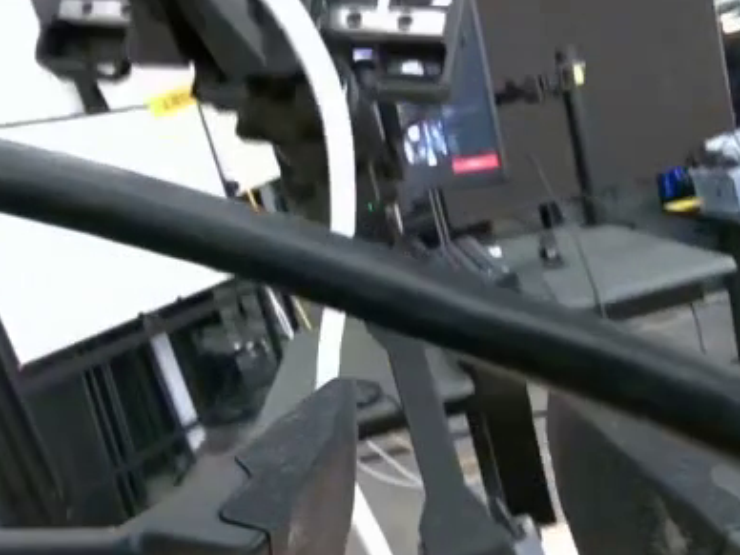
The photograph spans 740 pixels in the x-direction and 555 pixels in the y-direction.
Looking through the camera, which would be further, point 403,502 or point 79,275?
point 79,275

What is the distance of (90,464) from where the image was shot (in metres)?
2.585

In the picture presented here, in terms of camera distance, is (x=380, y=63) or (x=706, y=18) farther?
(x=706, y=18)

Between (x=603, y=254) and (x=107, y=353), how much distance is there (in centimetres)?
221.0

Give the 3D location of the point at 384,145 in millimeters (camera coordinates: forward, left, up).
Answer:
(378, -9, 80)

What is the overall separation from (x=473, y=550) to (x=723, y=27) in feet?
11.622

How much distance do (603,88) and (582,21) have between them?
0.330m

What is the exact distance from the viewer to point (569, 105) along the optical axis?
1.340 metres

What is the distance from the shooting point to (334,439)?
8.2 cm

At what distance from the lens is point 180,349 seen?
3.281 meters

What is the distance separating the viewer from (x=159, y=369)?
10.068 ft

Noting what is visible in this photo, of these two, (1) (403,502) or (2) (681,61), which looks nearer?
(1) (403,502)

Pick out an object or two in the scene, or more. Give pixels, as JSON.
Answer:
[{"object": "hanging cord", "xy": [327, 239]}]

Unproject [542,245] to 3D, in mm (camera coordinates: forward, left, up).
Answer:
(1211, -344, 64)

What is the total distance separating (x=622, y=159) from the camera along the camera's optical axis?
9.788 feet

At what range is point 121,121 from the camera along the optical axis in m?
2.732

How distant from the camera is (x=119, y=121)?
272.4 centimetres

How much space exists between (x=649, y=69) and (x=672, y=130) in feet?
1.031
